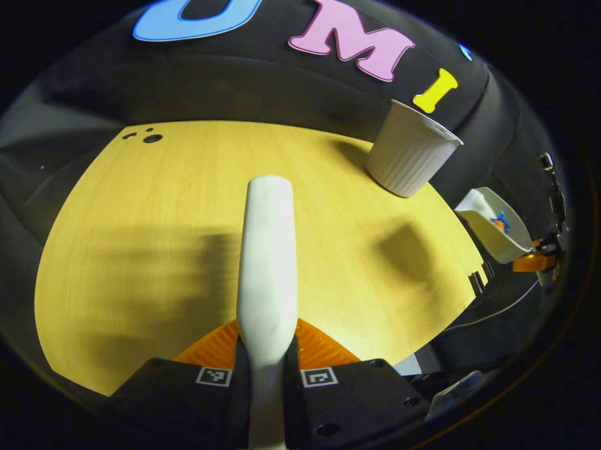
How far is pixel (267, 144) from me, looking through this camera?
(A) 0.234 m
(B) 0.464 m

(B)

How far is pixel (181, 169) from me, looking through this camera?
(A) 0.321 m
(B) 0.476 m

(A)

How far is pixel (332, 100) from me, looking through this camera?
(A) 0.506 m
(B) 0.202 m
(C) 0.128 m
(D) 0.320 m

(A)

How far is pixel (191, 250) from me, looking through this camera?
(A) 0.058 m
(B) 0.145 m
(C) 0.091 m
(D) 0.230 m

(D)

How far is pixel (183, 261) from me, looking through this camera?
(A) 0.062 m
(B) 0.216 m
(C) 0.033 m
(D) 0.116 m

(B)

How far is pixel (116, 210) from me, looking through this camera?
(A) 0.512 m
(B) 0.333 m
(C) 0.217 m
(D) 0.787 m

(C)

